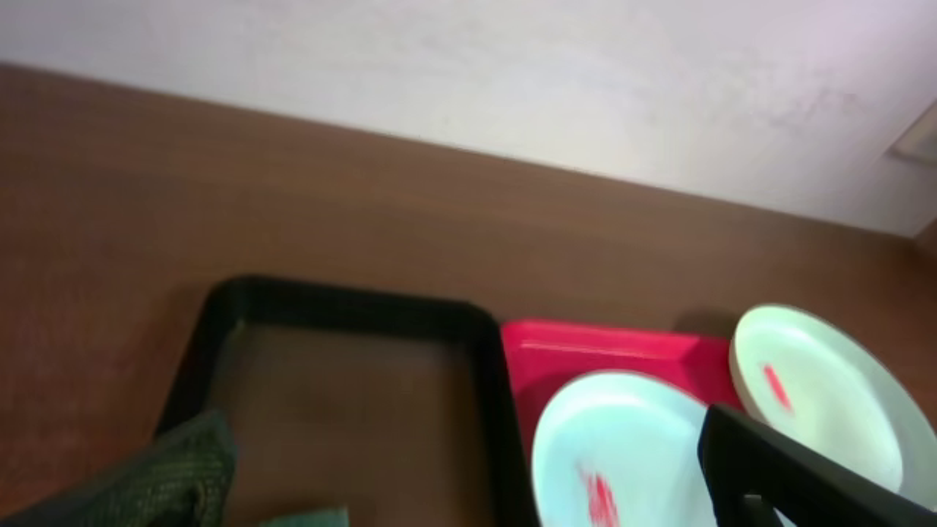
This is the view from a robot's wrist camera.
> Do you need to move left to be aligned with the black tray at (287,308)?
yes
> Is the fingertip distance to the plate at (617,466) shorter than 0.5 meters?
yes
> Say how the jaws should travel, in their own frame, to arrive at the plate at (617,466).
0.100 meters right; 0.190 meters down; 0.156 meters forward
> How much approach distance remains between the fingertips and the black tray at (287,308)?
0.204 meters
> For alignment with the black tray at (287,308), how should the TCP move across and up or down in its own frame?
0.123 meters left; 0.096 meters down
